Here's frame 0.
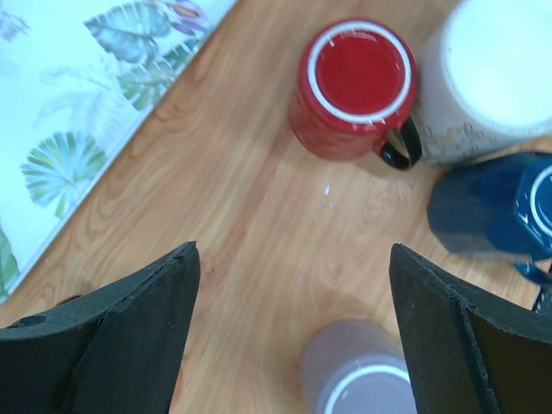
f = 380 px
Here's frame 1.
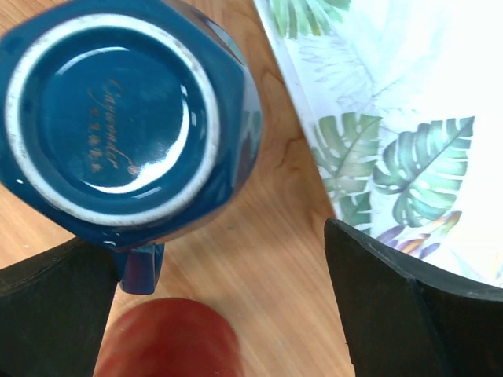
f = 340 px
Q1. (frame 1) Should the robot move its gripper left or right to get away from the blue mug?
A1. Right

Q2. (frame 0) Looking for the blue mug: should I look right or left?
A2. Right

